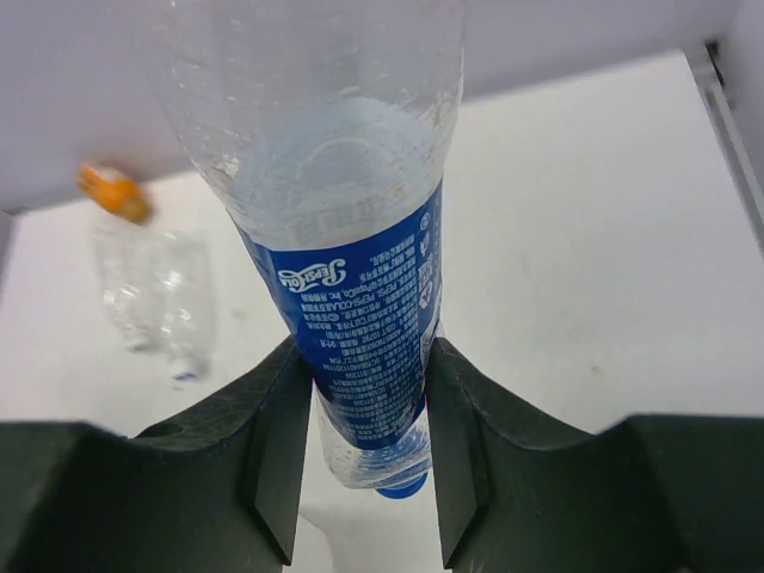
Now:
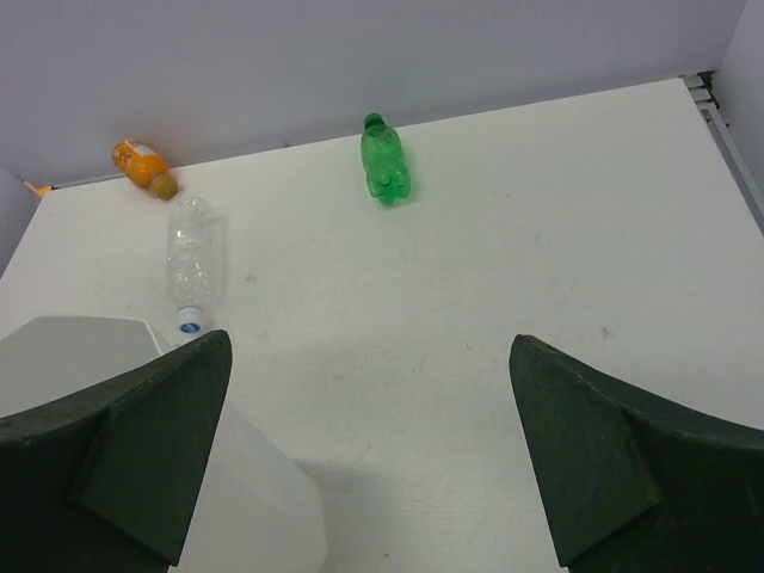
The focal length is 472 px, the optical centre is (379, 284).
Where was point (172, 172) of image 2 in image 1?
[141, 190]
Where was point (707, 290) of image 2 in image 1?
[699, 321]
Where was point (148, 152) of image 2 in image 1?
[115, 175]
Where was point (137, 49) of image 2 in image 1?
[76, 79]
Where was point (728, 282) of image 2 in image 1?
[721, 311]
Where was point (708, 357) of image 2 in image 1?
[696, 396]
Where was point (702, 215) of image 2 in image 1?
[698, 231]
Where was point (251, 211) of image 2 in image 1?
[229, 236]
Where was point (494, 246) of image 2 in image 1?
[481, 273]
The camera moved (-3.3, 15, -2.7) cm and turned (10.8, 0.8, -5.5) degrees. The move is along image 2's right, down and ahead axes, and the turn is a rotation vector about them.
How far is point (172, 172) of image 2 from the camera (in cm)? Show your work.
Same point in image 1: (141, 190)
Lens distortion: small
Corrected for the turn = (141, 190) rotated by (-10.8, -0.8, 5.5) degrees = (144, 258)
Disparity in y = 258 - 172 = 86 px
Pixels from centre = 258 - 284 = -26 px
Depth = (focal length * move down - pixels from centre * move ahead) / disparity = (472 * 15 - (-26) * (-2.7)) / 86 = (7080 - 70.2) / 86 = 7009.8 / 86 = 81.5 cm
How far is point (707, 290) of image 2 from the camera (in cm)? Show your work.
Same point in image 1: (699, 321)
Lens distortion: small
Corrected for the turn = (699, 321) rotated by (-10.8, -0.8, 5.5) degrees = (692, 444)
Disparity in y = 444 - 290 = 154 px
Pixels from centre = 444 - 284 = 160 px
Depth = (focal length * move down - pixels from centre * move ahead) / disparity = (472 * 15 - 160 * (-2.7)) / 154 = (7080 - (-432)) / 154 = 7512 / 154 = 48.8 cm
